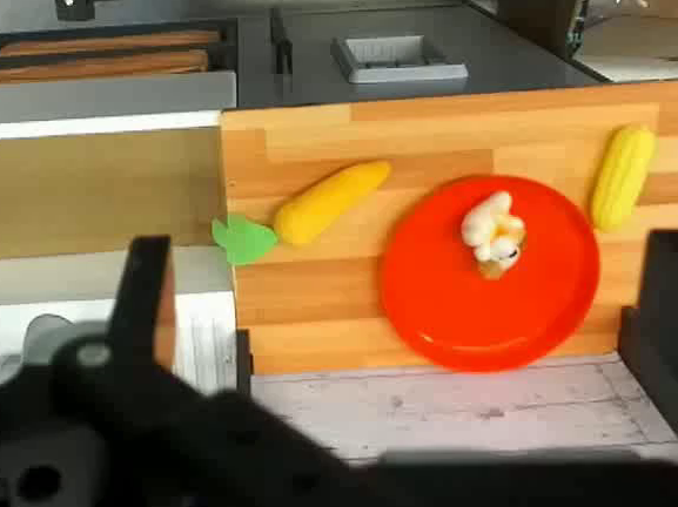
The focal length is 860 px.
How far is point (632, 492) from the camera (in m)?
0.09
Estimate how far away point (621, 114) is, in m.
0.70
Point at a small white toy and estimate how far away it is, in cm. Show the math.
Position in the image: (491, 228)
Edges: (479, 204), (512, 265)
Apparent size = sqrt((512 - 479)**2 + (265 - 204)**2) = 69 px
True size ~ 5.6 cm
Distance = focal length * true size / apparent size = 860 * 5.6 / 69 = 69.8 cm
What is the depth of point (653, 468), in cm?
9.8
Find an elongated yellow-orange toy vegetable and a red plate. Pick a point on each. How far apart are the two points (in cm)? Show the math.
Elongated yellow-orange toy vegetable: at (308, 213), depth ~ 70.8 cm
Red plate: at (476, 322), depth ~ 75.9 cm
Difference across the image ~ 18.0 cm
Depth difference = 75.9 - 70.8 = 5.1 cm
Total distance = sqrt(difference across the image**2 + depth difference**2) = sqrt(18.0**2 + 5.1**2) = 18.7 cm
